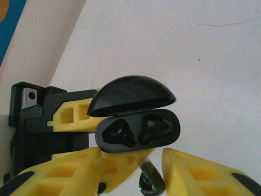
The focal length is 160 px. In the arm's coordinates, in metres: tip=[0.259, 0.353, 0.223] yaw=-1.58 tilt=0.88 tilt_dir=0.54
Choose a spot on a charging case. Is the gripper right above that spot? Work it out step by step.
Charging case: at (136, 130)
Spot straight below the gripper: (132, 155)
Error right in the picture ~ 0.008 m
Error up in the picture ~ 0.014 m
Picture right, in the arm's axes = (cos(yaw), sin(yaw)) = (cos(-1.58), sin(-1.58)) = (-0.009, -1.000)
Picture up, in the arm's axes = (-sin(yaw), cos(yaw)) = (1.000, -0.009)
Move = error right * picture right + error up * picture up = 0.008 * (-0.009, -1.000) + 0.014 * (1.000, -0.009) = (0.014, -0.008) m
Goal = tip + move = (0.259, 0.353) + (0.014, -0.008) = (0.273, 0.345) m
Distance to move = sqrt(0.014**2 + (-0.008)**2) = 0.016 m
Lined up (within 0.02 m)? 0.016 < 0.02, so yes
